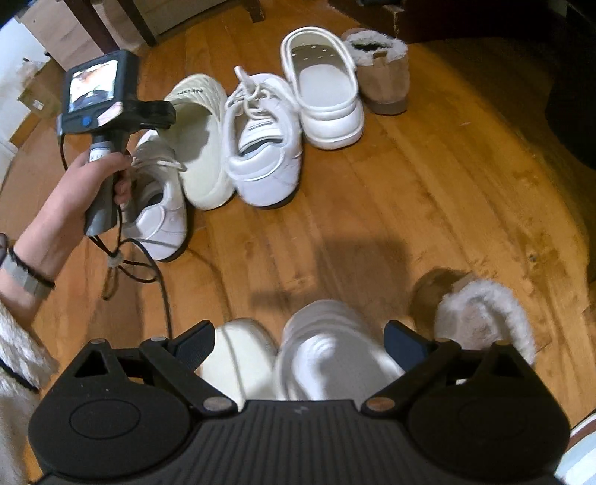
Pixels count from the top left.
**Could you check which is nearer to the camera, the point at 291,135 or the point at 493,290?**
point at 493,290

**Which object, the point at 456,317 or the point at 525,207, has more distance to the camera?**
point at 525,207

**Given the point at 98,269 and the point at 399,285, return the one closer to the camera.**
point at 399,285

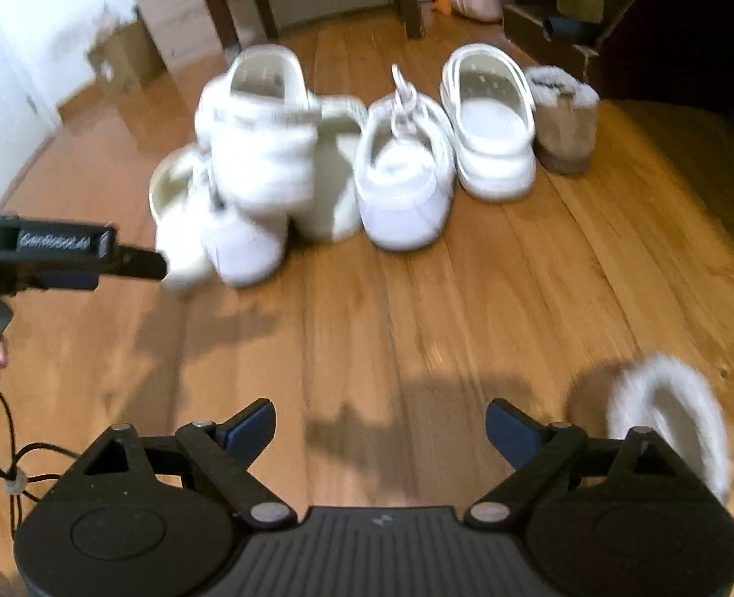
**Could you check which is nearer to the camera, the point at 58,373 or the point at 659,238?**
point at 659,238

**Given the point at 436,170 and the point at 637,145, return the one closer to the camera.**
point at 436,170

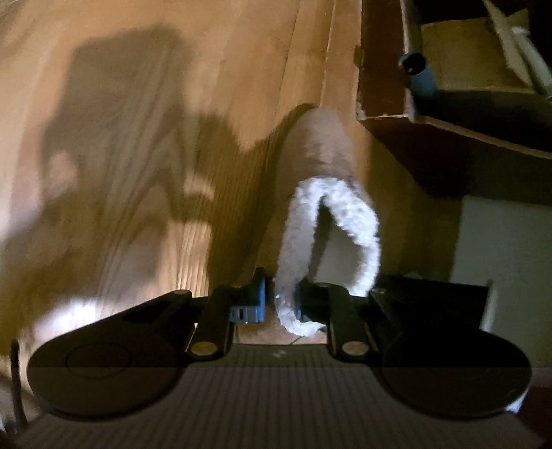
**Could you check which is nearer to the camera, the point at 234,425 or the point at 355,339?**
point at 234,425

**Given the point at 358,349 and the point at 248,437, return the one closer to the camera.**
point at 248,437

